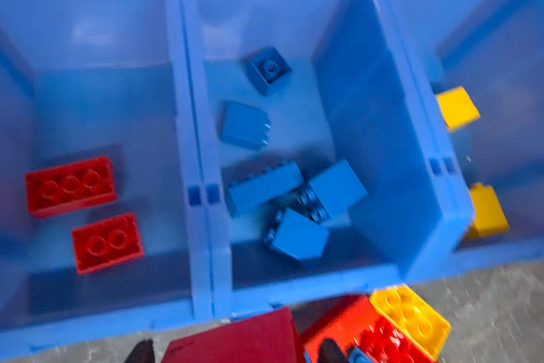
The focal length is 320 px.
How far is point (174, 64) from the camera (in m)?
0.205
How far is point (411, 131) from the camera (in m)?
0.217
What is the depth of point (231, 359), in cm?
8.2
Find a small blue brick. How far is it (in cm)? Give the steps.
Location: (295, 237)
Opposite edges: (288, 255), (307, 218)
Size in the image = sqrt((307 - 288)**2 + (255 - 218)**2) = 42 px
Physical size ~ 3.3 cm
Distance = focal length * physical size / size in the image = 320 * 3.3 / 42 = 25.1 cm
